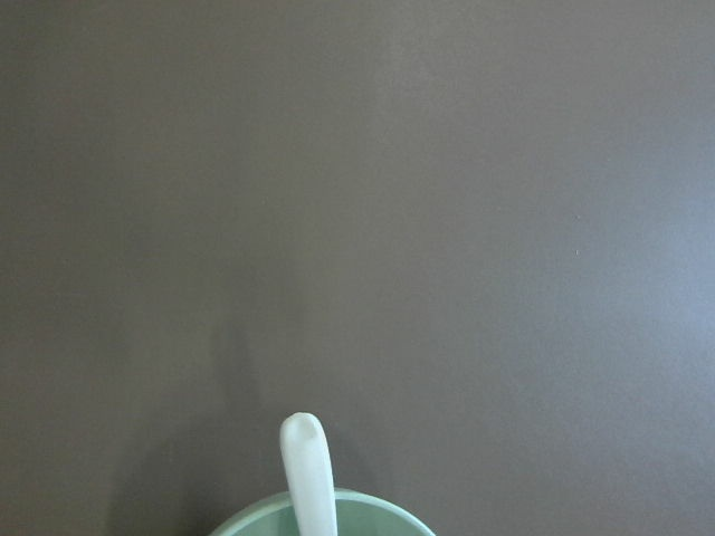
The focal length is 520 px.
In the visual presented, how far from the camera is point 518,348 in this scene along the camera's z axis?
0.306 metres

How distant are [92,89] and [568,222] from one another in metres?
0.277

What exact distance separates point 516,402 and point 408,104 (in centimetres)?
18.4

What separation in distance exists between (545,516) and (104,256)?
27.7cm

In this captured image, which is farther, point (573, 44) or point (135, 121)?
point (573, 44)

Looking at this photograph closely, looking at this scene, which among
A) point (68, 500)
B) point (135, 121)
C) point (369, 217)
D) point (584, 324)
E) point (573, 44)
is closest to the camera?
point (68, 500)

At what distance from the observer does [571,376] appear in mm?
315

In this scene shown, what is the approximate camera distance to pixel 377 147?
0.293 m

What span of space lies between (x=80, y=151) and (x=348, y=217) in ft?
0.439

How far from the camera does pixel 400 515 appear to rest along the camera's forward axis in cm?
23.1

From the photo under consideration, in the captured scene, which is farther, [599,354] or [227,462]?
[599,354]

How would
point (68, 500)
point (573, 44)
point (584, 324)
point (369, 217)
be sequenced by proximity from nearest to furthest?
point (68, 500), point (369, 217), point (584, 324), point (573, 44)

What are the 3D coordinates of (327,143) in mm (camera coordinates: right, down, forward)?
(-16, -70, 284)

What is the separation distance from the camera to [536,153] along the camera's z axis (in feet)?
1.067

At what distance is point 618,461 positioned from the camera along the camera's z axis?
319 mm

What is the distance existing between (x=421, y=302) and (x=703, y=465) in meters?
0.227

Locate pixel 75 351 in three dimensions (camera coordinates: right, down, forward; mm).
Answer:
(-129, 37, 236)

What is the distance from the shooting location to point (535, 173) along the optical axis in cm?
32.3

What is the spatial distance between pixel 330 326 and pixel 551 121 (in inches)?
7.66

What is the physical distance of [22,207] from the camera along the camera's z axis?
0.774 ft

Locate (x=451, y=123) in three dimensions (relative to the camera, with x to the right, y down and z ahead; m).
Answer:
(0.056, -0.088, 0.309)

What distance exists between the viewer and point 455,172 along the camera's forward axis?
1.004ft
